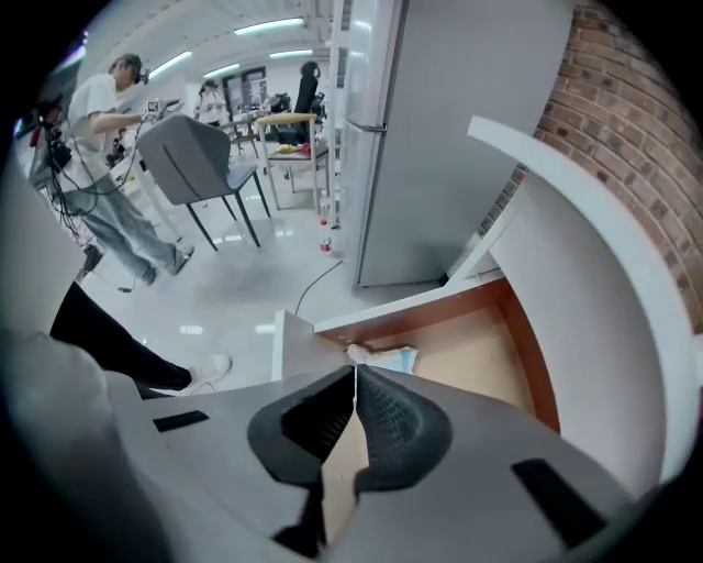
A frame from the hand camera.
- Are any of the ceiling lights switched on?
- Yes, several are lit.
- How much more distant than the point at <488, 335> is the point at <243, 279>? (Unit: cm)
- 72.8 centimetres.
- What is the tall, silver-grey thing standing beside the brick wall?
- It is a refrigerator.
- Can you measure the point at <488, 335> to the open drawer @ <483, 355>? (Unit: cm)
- 3.2 centimetres.
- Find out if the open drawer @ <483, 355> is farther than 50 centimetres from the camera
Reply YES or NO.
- NO.
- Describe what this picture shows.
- A gripper with dark fingertips is held over an open drawer containing a small white and blue packet, with a fridge, a brick-patterned wall, chairs and several people in a bright room beyond.
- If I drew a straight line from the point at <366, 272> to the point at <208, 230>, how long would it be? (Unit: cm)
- 147.5 centimetres.
